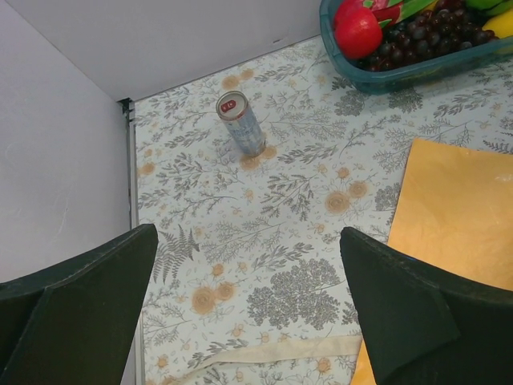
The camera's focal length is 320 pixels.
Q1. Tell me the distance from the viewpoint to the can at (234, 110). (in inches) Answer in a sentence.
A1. The estimated depth of the can at (234, 110) from the camera is 19.3 inches.

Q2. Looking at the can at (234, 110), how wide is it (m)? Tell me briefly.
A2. The can at (234, 110) is approximately 0.049 metres in width.

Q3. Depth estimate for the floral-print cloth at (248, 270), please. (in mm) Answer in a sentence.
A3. The distance between the lens and the floral-print cloth at (248, 270) is 531 millimetres.

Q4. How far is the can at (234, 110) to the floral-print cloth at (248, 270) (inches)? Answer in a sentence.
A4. A string stretched from the can at (234, 110) to the floral-print cloth at (248, 270) would measure 10.4 inches.

